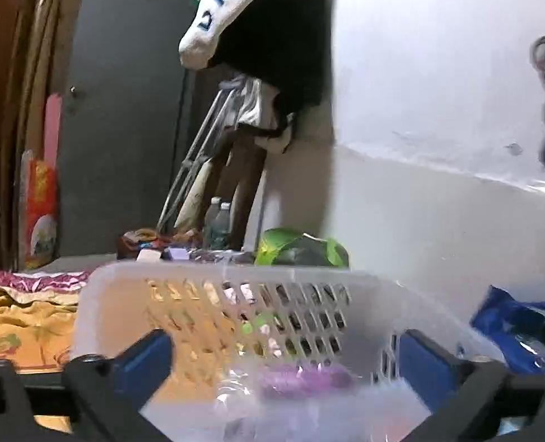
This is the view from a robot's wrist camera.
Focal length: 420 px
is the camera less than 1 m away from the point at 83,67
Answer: No
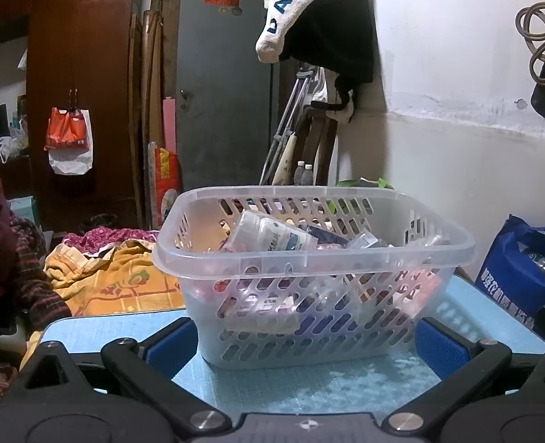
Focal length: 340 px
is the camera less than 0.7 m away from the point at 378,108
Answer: No
